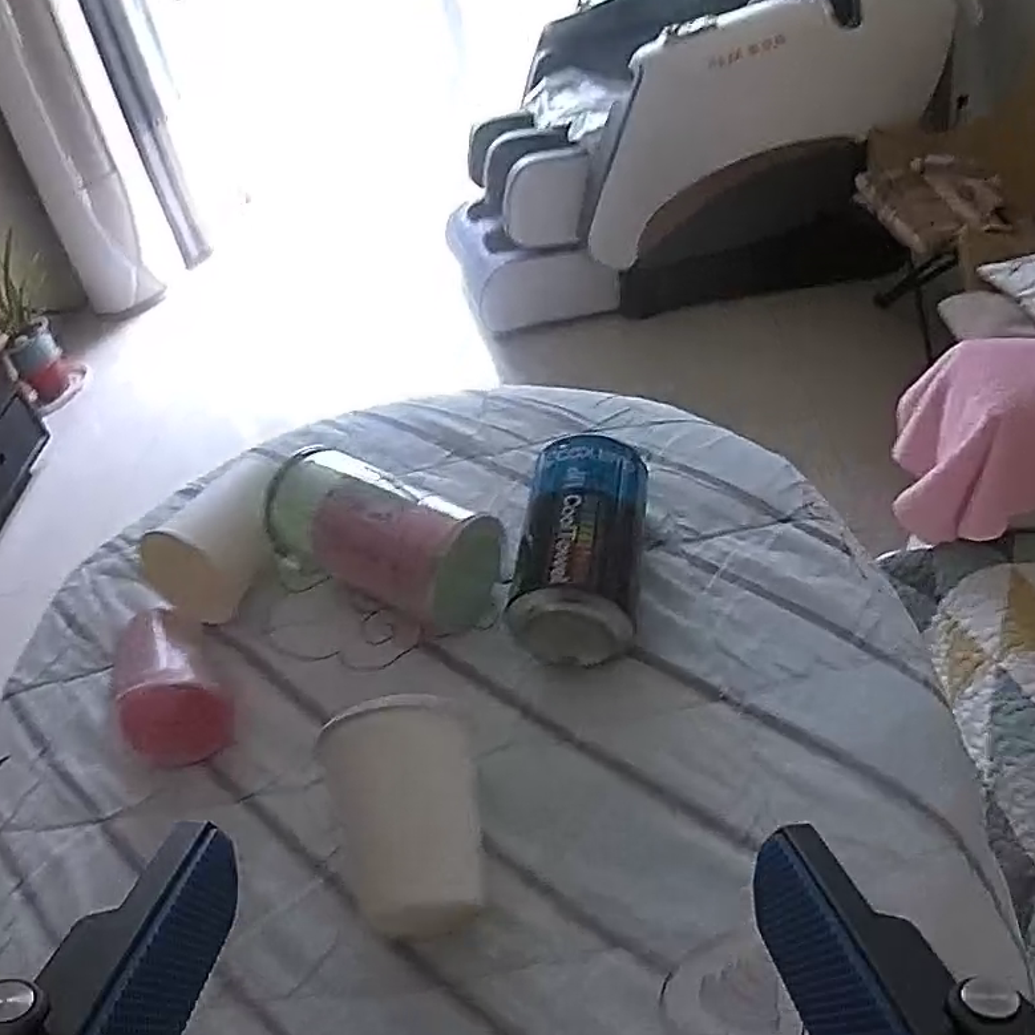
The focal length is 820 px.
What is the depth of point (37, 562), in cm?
169.9
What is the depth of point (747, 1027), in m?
0.290
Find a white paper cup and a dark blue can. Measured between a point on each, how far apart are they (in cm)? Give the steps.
White paper cup: pixel (399, 767), depth ≈ 33.2 cm
Dark blue can: pixel (575, 574), depth ≈ 38.3 cm
Offset across the image ≈ 11.3 cm
Depth offset = 38.3 - 33.2 = 5.1 cm
Total distance = √(offset across the image² + depth offset²) = √(11.3² + 5.1²) = 12.4 cm
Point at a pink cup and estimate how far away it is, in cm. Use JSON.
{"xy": [170, 707], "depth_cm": 39.6}
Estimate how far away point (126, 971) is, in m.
0.086
